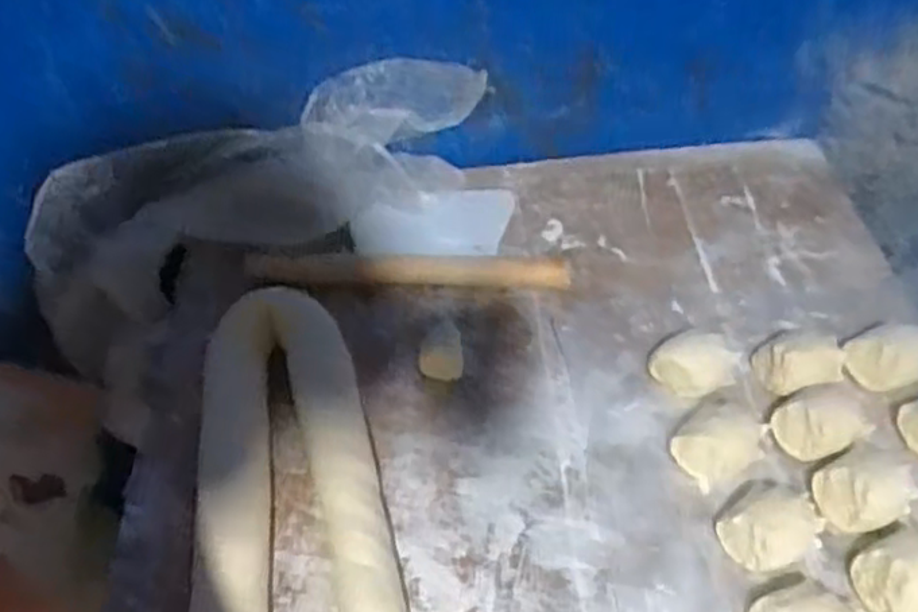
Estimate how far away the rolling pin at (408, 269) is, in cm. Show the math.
Edge pixels: (244, 269), (573, 275)
Real span ~ 28.0 cm
Apparent span = sqrt((573 - 244)**2 + (275 - 269)**2) = 329 px
Focal length ~ 870 px
Distance from the camera = focal length * real span / apparent span = 870 * 28.0 / 329 = 74.0 cm
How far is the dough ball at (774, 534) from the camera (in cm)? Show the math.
Edge pixels: (714, 528), (822, 528)
Real span ~ 6.9 cm
Apparent span = 822 - 714 = 108 px
Distance from the camera = focal length * real span / apparent span = 870 * 6.9 / 108 = 55.6 cm
